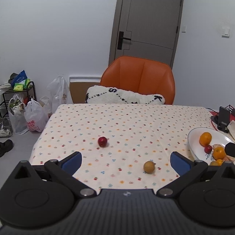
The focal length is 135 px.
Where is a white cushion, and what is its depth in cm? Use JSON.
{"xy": [124, 96], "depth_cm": 78.7}
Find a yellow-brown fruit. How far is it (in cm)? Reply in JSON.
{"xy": [149, 166], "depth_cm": 26.7}
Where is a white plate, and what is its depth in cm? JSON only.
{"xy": [194, 139], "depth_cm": 36.1}
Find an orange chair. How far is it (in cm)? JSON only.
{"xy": [139, 79], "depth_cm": 86.5}
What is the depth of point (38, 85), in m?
1.479
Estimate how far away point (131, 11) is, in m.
1.233
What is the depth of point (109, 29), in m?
1.334
